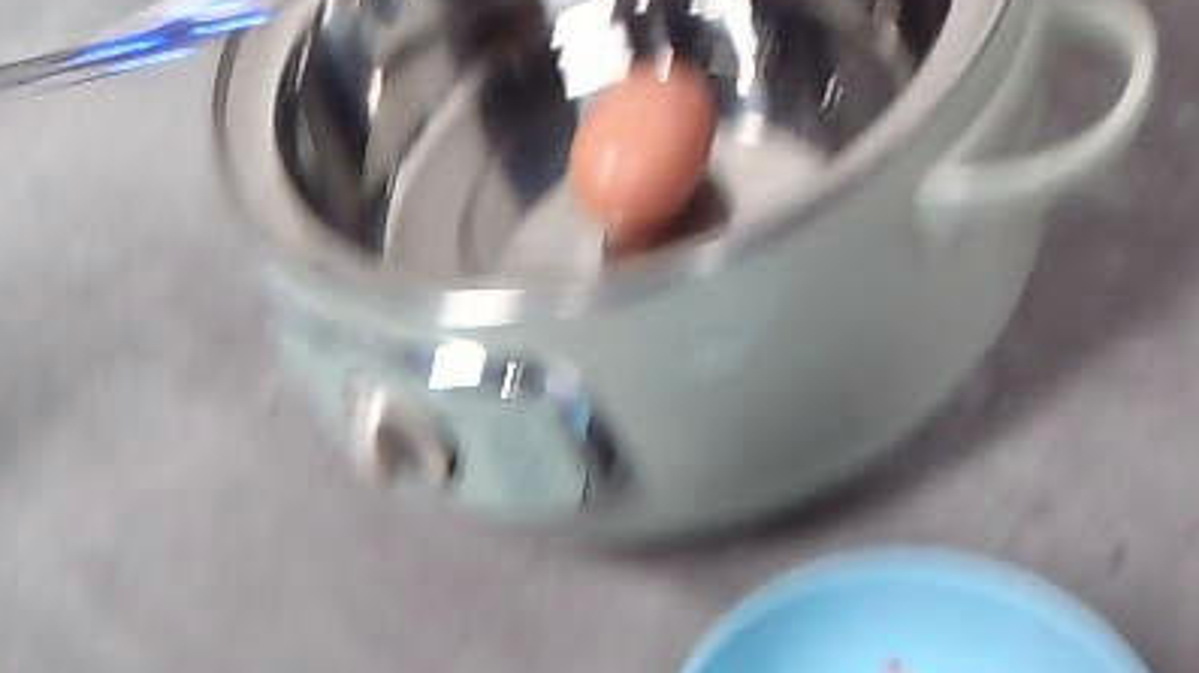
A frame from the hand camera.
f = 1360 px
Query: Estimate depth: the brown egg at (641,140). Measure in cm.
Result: around 41.8 cm
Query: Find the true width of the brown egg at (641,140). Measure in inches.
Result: around 2.2 in
